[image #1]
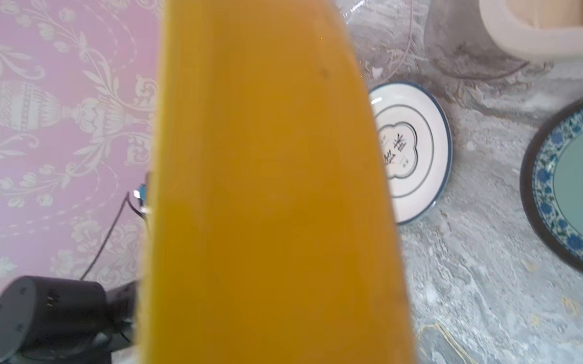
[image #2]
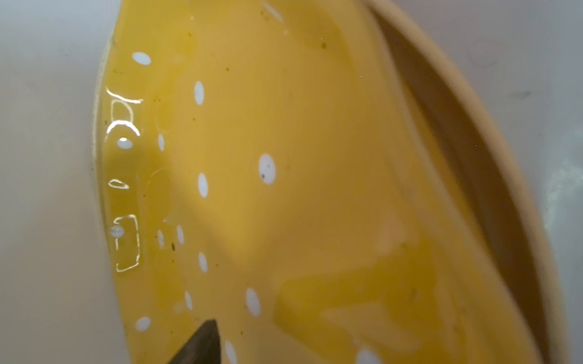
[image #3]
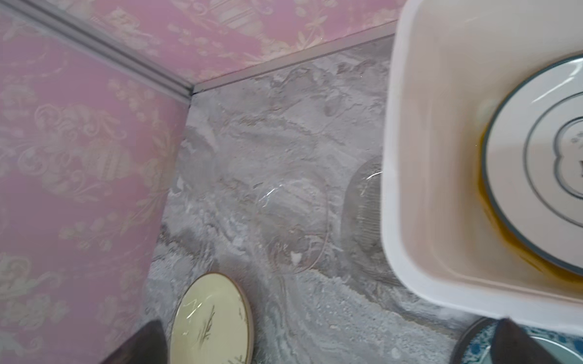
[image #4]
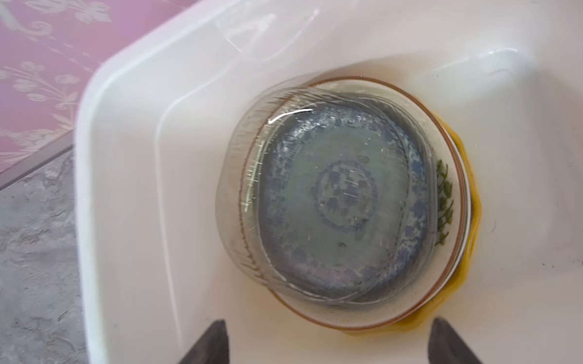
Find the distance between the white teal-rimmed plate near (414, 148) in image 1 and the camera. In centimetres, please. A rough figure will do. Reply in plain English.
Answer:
Its depth is about 41 centimeters.
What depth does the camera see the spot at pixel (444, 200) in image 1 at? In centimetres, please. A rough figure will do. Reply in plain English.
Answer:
I'd say 38 centimeters.
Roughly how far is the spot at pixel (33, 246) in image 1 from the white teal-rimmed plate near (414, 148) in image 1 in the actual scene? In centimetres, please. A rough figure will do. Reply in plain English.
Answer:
71 centimeters
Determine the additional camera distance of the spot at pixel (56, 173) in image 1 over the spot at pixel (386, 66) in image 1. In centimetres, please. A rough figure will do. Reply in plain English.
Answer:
The spot at pixel (56, 173) in image 1 is 22 centimeters farther back.
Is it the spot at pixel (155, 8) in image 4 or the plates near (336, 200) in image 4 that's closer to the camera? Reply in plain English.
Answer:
The plates near (336, 200) in image 4 is closest.
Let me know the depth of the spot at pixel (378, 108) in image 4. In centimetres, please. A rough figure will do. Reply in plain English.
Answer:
The camera is 25 centimeters from the spot at pixel (378, 108) in image 4.
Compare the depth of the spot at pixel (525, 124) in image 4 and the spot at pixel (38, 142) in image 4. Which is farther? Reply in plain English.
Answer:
It would be the spot at pixel (38, 142) in image 4.
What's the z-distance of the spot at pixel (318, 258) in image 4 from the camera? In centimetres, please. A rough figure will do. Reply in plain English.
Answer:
28 centimeters from the camera.
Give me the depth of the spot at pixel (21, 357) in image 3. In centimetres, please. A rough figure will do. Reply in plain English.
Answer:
65 centimeters from the camera.
